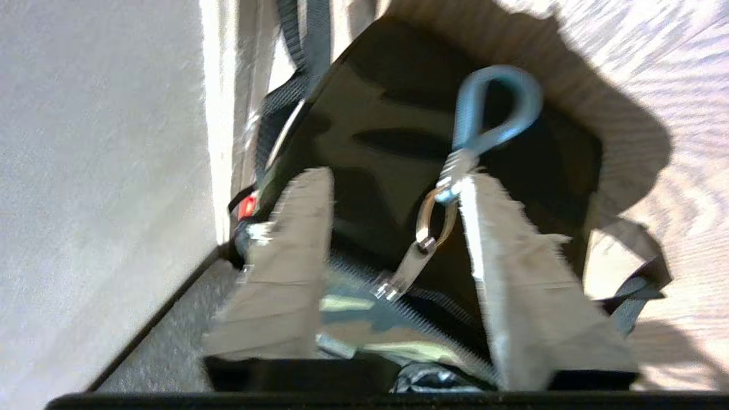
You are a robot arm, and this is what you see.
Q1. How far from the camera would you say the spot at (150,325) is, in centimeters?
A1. 72.2 centimeters.

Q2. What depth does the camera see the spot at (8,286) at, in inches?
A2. 11.4 inches.

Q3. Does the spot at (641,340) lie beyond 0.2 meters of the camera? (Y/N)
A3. Y.

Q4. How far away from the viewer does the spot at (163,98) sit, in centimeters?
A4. 31.2 centimeters.

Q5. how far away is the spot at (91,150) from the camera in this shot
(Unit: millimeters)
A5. 273 millimeters.

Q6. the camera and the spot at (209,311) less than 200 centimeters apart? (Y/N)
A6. Y.

